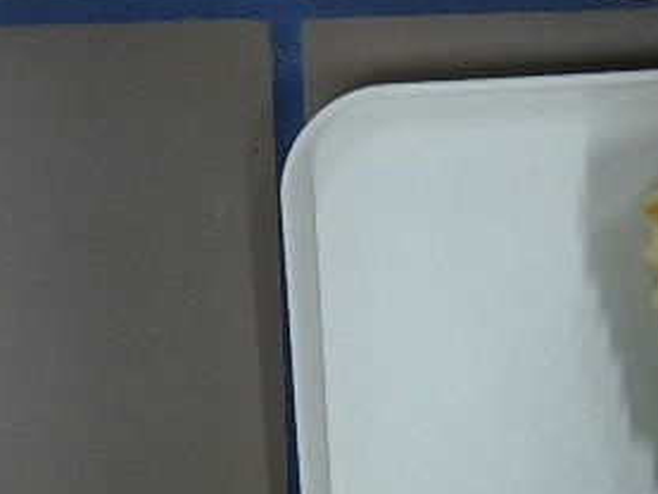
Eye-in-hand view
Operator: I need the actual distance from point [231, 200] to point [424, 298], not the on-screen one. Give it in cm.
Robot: Looks like 7.3 cm.
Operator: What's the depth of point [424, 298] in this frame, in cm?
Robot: Point [424, 298] sits about 37.7 cm away.
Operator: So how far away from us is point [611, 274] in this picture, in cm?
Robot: The depth is 37.9 cm.
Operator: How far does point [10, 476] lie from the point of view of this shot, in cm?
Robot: It's about 38.8 cm away.
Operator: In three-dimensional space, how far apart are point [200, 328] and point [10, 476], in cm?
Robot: Roughly 8.7 cm.
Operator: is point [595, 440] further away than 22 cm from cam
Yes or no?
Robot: Yes
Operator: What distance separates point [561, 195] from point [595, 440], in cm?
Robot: Roughly 9.5 cm.
